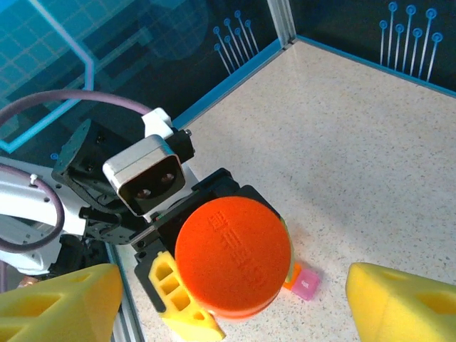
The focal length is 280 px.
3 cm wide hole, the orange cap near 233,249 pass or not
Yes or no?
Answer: no
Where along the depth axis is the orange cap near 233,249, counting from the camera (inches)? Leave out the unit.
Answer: 4.6
